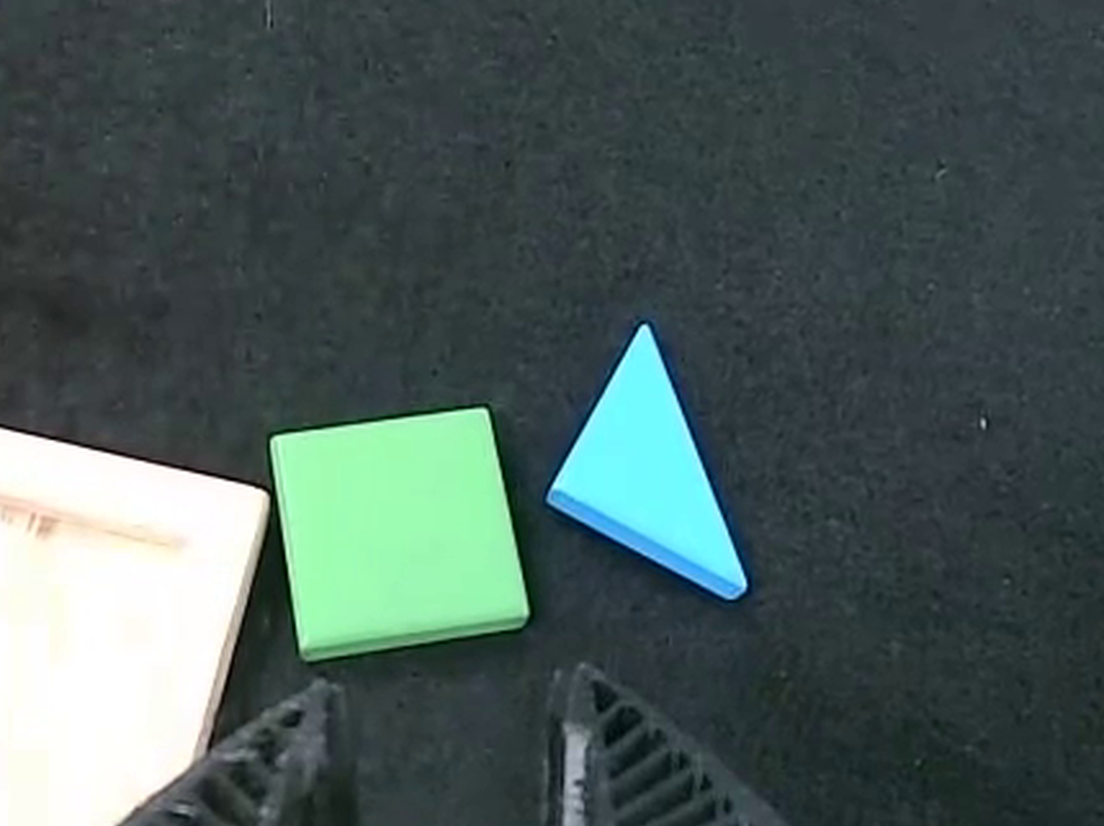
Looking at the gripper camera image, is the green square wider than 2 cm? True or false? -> True
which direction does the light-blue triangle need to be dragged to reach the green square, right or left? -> Left
